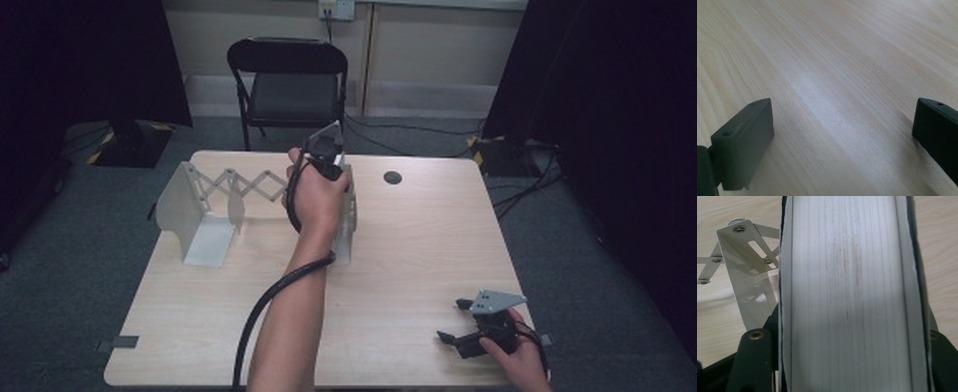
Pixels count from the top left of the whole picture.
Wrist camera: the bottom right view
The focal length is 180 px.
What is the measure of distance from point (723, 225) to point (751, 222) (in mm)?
191

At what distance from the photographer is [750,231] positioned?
0.131 metres

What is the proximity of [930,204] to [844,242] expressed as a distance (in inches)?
12.76

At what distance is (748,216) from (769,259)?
0.120 metres

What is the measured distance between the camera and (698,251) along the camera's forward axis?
0.256 meters

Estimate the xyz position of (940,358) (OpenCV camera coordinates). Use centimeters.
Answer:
(4.1, 2.3, 6.6)

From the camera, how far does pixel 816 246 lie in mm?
68

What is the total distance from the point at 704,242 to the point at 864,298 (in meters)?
0.294

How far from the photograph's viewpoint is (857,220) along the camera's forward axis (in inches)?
2.68

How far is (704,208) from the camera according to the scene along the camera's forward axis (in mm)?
265

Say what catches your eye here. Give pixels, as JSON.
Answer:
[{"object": "expanding book rack", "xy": [749, 270]}]

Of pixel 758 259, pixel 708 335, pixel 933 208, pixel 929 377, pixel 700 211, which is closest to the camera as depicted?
pixel 929 377

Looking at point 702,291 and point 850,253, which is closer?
point 850,253

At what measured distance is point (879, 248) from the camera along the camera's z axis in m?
0.066

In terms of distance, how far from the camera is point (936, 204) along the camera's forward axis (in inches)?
12.28

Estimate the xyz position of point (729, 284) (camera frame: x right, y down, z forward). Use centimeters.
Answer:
(-14.9, -1.4, 25.6)

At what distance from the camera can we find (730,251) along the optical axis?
13.0 cm

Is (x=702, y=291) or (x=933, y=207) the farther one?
(x=933, y=207)
